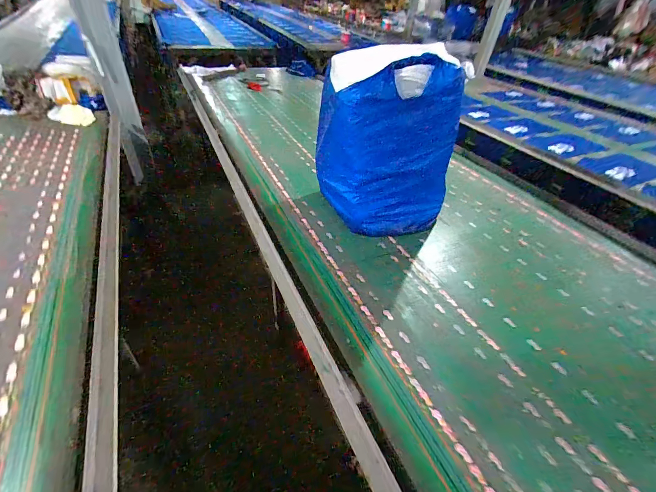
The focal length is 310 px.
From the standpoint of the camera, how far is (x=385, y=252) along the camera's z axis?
3.564ft

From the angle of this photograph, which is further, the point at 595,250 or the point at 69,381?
the point at 595,250

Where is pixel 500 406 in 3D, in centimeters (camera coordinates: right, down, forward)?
(38.7, 36.1, 69.1)

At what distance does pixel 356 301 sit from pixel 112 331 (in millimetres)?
631

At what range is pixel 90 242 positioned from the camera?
1002mm

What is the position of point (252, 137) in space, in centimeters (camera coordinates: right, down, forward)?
(-47.5, -67.7, 193.3)

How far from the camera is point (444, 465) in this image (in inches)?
23.38

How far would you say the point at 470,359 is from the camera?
2.529ft

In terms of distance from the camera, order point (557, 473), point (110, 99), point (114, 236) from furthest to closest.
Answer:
point (110, 99), point (114, 236), point (557, 473)

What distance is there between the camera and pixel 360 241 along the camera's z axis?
44.14 inches

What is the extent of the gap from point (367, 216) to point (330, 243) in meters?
0.162

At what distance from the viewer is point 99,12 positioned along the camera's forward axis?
1.778 meters

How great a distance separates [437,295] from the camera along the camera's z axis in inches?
36.47

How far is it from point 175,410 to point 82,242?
2.277 ft

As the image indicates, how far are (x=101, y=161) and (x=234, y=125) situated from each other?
89.1 centimetres

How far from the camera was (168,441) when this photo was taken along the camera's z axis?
0.614 m

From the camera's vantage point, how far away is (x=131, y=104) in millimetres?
2007

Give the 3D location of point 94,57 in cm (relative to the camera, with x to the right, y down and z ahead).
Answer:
(-138.9, -112.1, 183.6)

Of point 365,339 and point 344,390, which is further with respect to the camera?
point 365,339

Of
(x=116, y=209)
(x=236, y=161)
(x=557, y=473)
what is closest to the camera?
(x=557, y=473)

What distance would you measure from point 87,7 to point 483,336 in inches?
100.67

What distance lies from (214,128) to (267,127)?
36.2 cm

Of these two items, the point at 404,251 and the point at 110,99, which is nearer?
the point at 404,251
